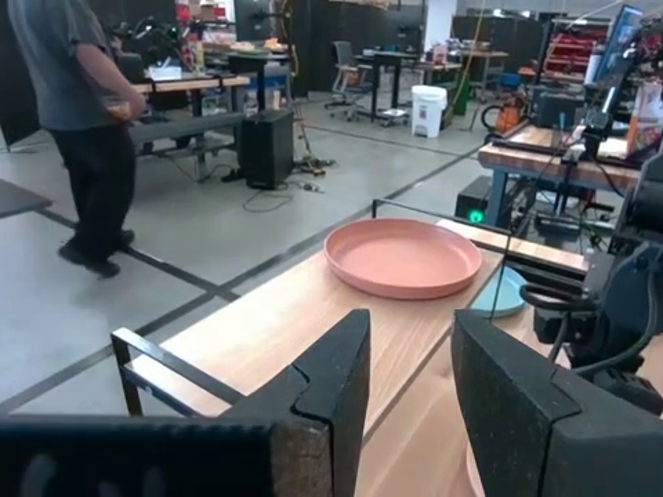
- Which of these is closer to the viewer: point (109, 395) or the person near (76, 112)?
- It looks like point (109, 395) is nearer.
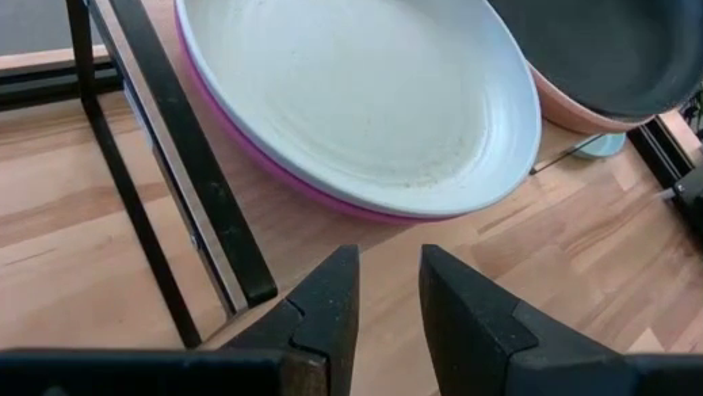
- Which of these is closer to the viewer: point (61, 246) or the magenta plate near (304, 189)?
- It looks like the magenta plate near (304, 189) is nearer.
